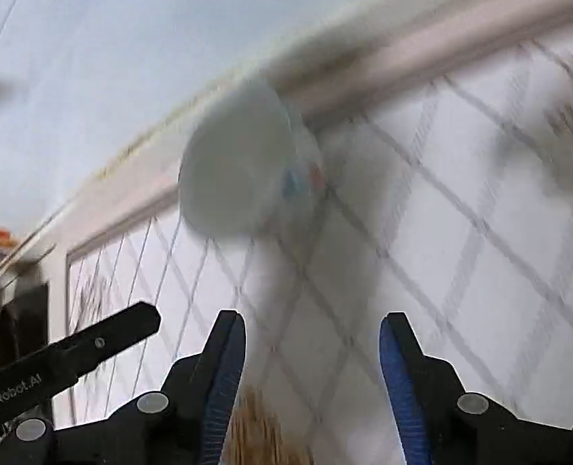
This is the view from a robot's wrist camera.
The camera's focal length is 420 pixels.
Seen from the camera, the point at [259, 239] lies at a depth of 0.341m.
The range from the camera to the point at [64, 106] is 0.342m.
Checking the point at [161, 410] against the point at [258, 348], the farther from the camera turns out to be the point at [258, 348].
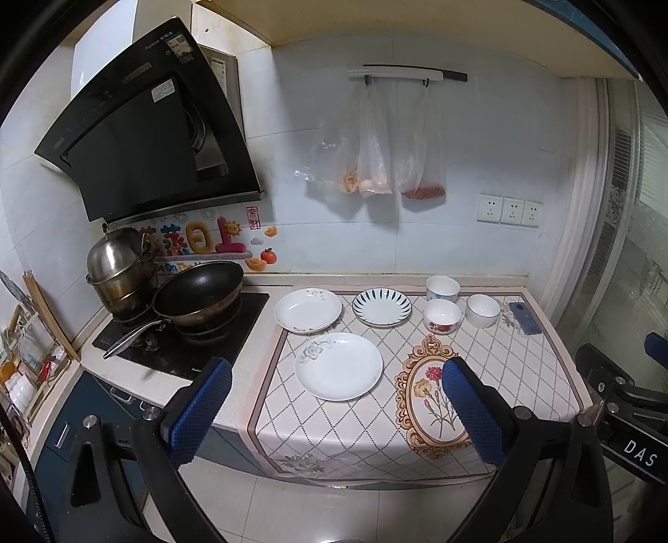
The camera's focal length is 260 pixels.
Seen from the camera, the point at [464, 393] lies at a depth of 0.093m.
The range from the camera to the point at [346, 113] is 0.557m.
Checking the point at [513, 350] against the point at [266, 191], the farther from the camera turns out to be the point at [266, 191].
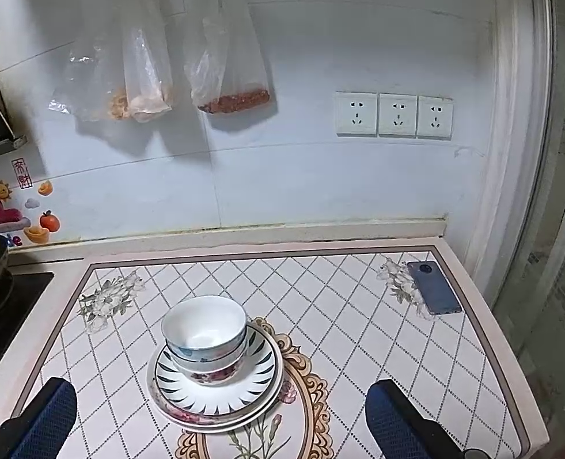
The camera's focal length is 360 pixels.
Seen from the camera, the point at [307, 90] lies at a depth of 0.659m.
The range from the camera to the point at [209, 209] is 0.784m.
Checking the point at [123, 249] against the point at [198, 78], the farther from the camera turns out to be the point at [123, 249].
